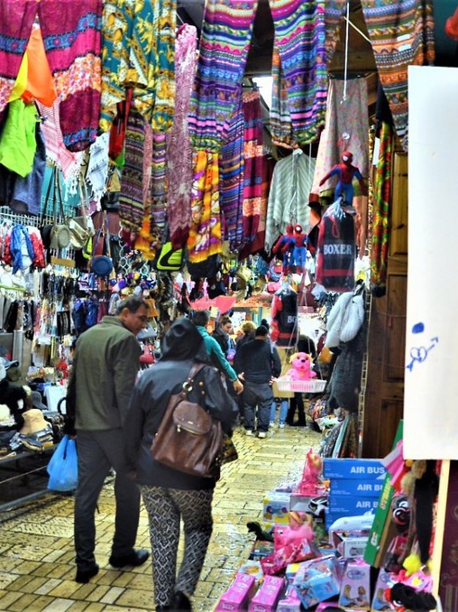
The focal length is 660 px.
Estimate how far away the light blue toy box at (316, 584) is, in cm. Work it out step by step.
Opposite edges: (292, 584), (338, 567)
Actual span: about 21.5 cm
Span in pixels = sqrt((338 - 292)^2 + (584 - 567)^2) = 49 px
Depth = focal length * actual span / span in pixels = 660 * 21.5 / 49 = 289.6 cm
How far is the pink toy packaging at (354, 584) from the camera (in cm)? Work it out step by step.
Opposite edges: (358, 559), (354, 609)
Actual span: about 21.5 cm
Span in pixels = sqrt((358 - 354)^2 + (609 - 559)^2) = 50 px
Depth = focal length * actual span / span in pixels = 660 * 21.5 / 50 = 283.8 cm
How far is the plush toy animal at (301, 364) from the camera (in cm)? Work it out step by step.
Opposite edges: (283, 376), (316, 376)
Actual span: about 34.5 cm
Span in pixels = 316 - 283 = 33 px
Depth = focal length * actual span / span in pixels = 660 * 34.5 / 33 = 690.0 cm
